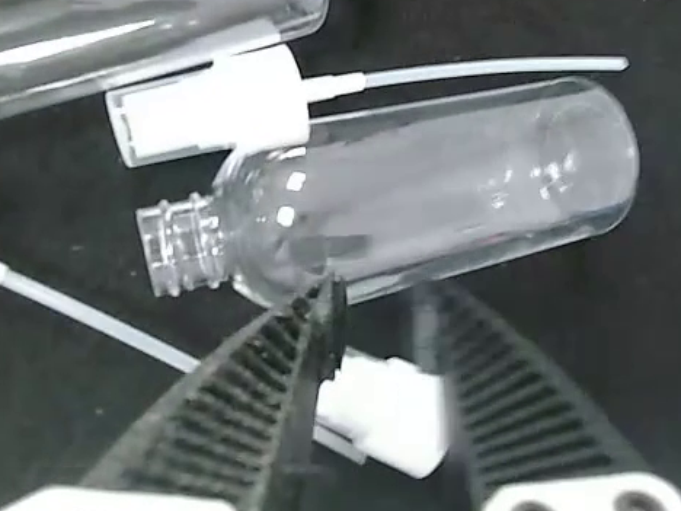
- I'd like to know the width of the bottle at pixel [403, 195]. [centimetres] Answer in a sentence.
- The physical width of the bottle at pixel [403, 195] comes out to 3.9 cm.
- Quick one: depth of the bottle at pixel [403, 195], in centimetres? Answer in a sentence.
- The estimated depth of the bottle at pixel [403, 195] from the camera is 13.8 cm.
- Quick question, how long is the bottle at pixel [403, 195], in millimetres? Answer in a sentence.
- Based on the photo, the length of the bottle at pixel [403, 195] is estimated at 111 mm.
